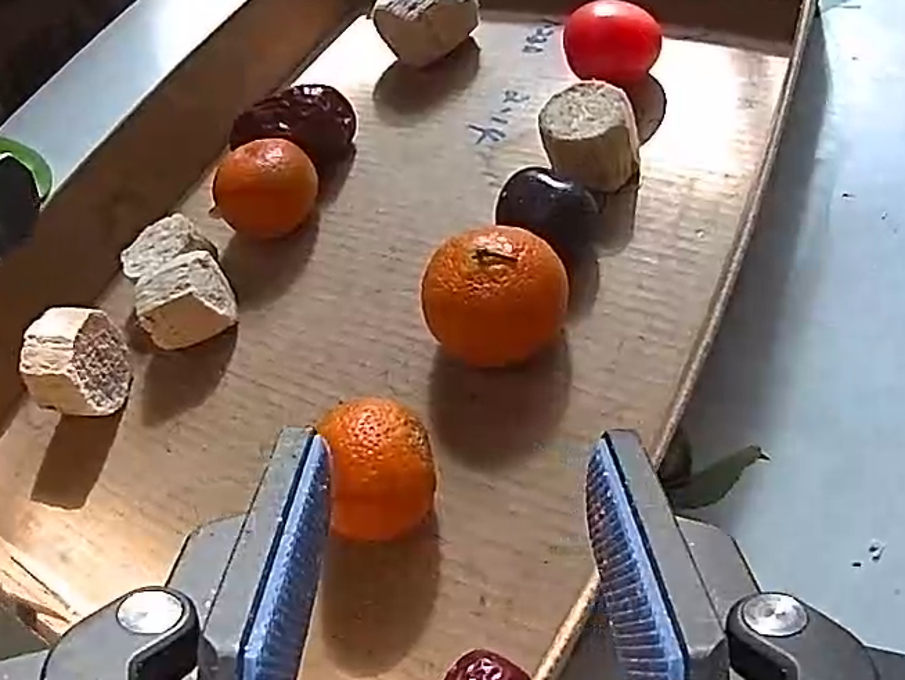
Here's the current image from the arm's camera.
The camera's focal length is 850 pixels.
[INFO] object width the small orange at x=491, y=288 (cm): 3.5
